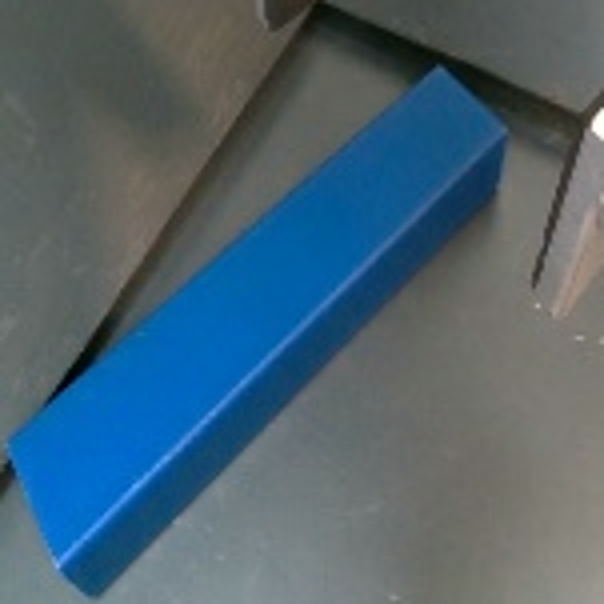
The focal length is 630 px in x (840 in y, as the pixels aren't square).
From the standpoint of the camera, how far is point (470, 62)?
0.692ft

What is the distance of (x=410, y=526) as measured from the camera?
16.3 cm

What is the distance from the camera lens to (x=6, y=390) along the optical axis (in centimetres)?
17.6

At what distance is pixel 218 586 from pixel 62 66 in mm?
117

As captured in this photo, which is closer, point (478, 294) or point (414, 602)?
point (414, 602)

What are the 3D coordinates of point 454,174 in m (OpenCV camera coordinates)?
(0.045, -0.028, 0.181)

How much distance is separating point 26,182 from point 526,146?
157 mm

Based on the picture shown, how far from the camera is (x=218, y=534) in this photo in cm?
16.8

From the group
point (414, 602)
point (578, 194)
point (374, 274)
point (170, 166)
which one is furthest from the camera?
point (170, 166)

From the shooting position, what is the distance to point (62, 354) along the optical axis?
0.602ft

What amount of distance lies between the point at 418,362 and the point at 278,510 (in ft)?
0.164

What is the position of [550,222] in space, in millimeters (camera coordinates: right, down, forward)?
(50, -12, 122)

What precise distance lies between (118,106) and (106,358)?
6.0 cm

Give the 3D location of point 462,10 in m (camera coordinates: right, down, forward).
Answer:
(0.056, -0.077, 0.211)

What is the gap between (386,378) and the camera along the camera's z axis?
0.591ft

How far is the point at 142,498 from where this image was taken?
6.13 inches

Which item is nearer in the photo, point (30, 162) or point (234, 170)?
point (30, 162)

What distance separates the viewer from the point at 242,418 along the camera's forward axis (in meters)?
0.168

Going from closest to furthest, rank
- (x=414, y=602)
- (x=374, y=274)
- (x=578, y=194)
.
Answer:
(x=578, y=194) → (x=414, y=602) → (x=374, y=274)

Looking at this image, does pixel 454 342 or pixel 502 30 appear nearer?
pixel 454 342

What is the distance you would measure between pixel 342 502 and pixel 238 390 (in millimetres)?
35

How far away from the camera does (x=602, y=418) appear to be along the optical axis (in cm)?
16.7
